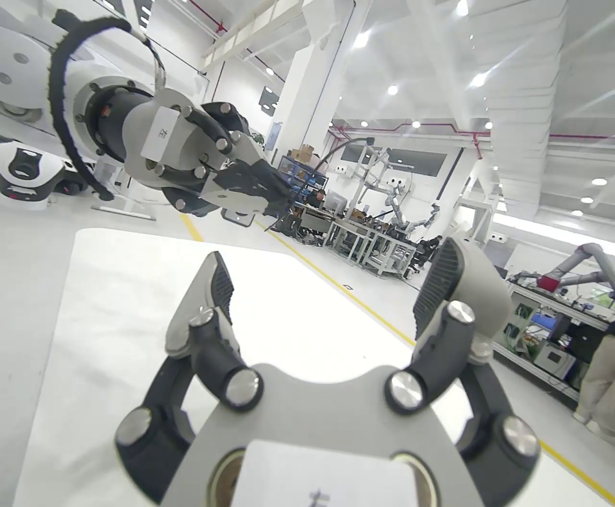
What's the distance to point (494, 42) from the camera position?
1. 1.59 m 2. 3.20 m
-> 2.
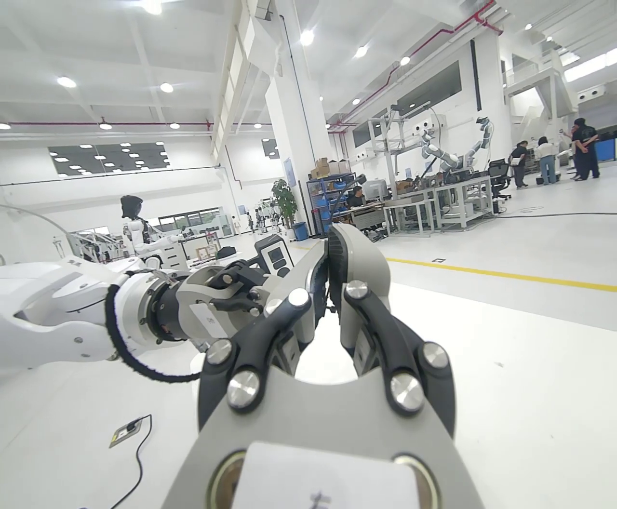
What's the distance to point (185, 124) from the camera position?
1. 6.54 m 2. 24.50 m 3. 12.66 m 4. 47.44 m
-> 1.
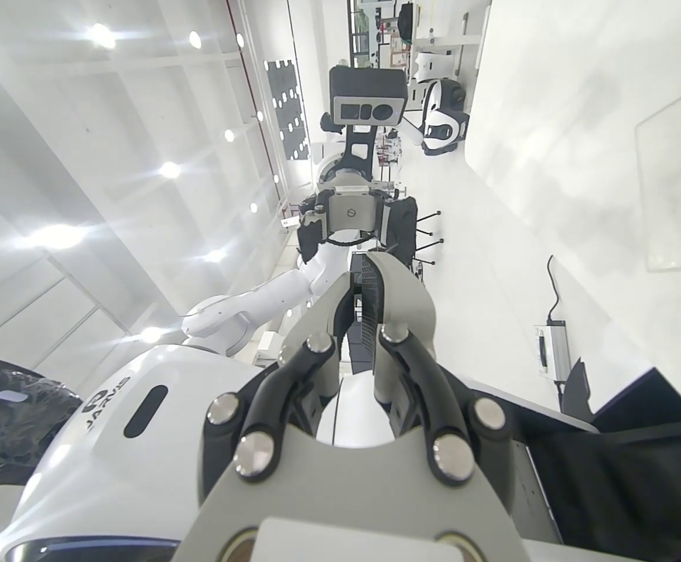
What's the distance to point (638, 268) from the camera position?
1. 0.38 m 2. 1.57 m 3. 0.19 m 4. 0.77 m
-> 3.
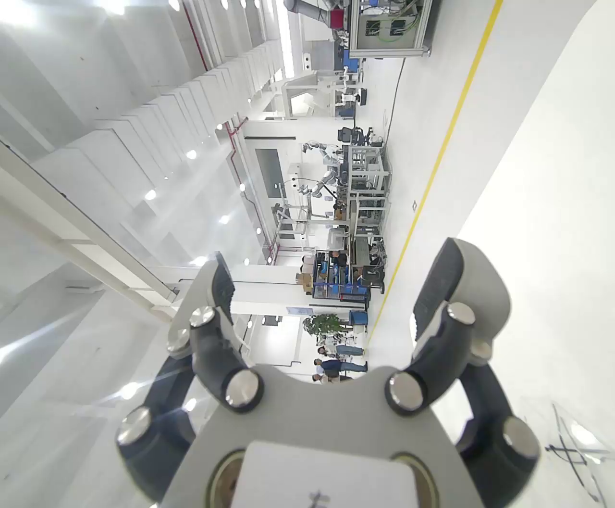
What's the distance to point (566, 30) from the camera position?
1. 1.68 m 2. 0.59 m 3. 2.85 m 4. 0.99 m
-> 4.
